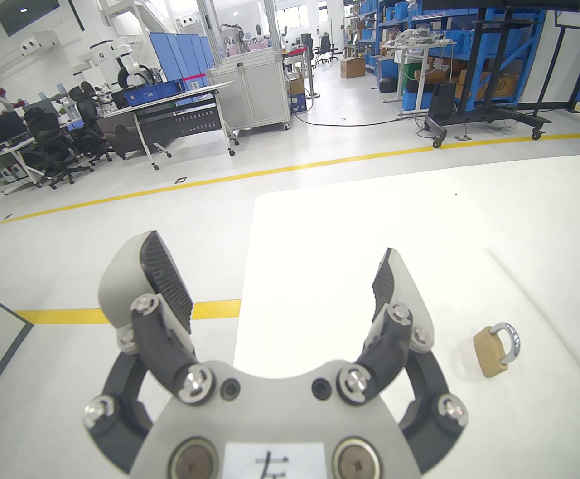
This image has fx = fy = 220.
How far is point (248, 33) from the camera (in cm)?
389.6
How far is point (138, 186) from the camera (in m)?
2.183
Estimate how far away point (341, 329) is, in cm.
27.4
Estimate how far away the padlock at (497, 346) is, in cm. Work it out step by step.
Actual span ≈ 4.2 cm
Edges: (491, 326), (505, 370)
Span in pixels = √((505 − 491)² + (370 − 326)²) = 46 px
Depth = focal length × actual span ÷ span in pixels = 220 × 4.2 ÷ 46 = 20.1 cm
